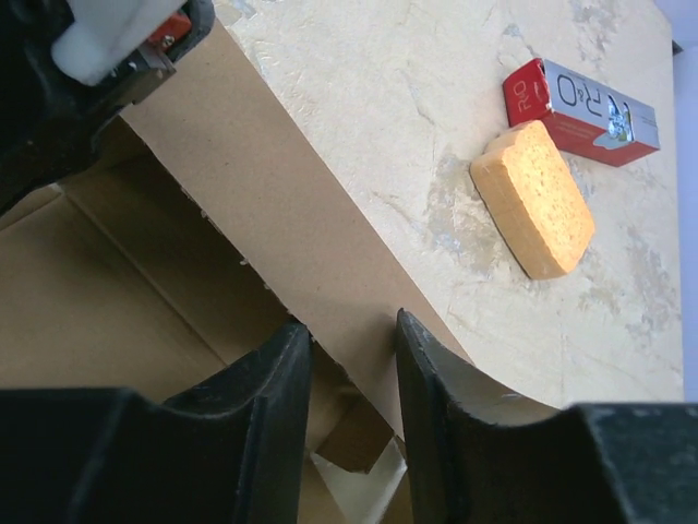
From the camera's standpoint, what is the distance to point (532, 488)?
4.4 cm

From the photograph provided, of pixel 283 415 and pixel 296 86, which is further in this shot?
pixel 296 86

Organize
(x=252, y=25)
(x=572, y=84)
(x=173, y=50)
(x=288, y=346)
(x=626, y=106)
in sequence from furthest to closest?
(x=626, y=106) → (x=572, y=84) → (x=252, y=25) → (x=288, y=346) → (x=173, y=50)

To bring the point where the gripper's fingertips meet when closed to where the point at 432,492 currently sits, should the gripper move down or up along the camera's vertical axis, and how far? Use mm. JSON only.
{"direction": "down", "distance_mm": 25}

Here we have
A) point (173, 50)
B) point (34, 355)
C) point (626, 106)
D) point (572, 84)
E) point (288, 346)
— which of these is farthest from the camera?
point (626, 106)

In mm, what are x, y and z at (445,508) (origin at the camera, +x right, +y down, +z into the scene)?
(15, 40, 71)

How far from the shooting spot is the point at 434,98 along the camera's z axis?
318 mm

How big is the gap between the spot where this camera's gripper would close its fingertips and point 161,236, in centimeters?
10.8

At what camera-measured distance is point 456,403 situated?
72mm

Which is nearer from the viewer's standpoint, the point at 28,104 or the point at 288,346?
the point at 28,104

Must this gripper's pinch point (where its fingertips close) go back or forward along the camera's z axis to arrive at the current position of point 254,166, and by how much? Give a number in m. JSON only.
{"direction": "back", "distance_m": 0.018}

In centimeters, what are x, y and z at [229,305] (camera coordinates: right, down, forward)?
(-6.4, 1.8, 21.4)

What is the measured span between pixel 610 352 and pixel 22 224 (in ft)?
1.467

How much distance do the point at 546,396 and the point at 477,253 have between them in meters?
0.131

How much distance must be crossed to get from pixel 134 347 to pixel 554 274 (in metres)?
0.285

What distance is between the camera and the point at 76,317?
17.7 centimetres

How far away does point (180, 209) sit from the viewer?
207mm

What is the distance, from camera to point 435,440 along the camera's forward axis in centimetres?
7.8

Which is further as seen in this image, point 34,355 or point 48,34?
point 34,355

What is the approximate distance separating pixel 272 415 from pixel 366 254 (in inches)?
3.12

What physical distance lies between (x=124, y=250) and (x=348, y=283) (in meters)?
0.112

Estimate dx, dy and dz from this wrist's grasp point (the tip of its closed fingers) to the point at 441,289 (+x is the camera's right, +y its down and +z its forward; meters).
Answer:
(0.058, -0.003, 0.145)

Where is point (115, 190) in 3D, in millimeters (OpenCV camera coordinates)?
(-109, -35, 192)

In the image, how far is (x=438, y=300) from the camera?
292mm

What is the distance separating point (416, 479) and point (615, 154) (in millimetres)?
431

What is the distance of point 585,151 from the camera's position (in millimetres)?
406

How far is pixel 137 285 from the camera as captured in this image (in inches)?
7.52
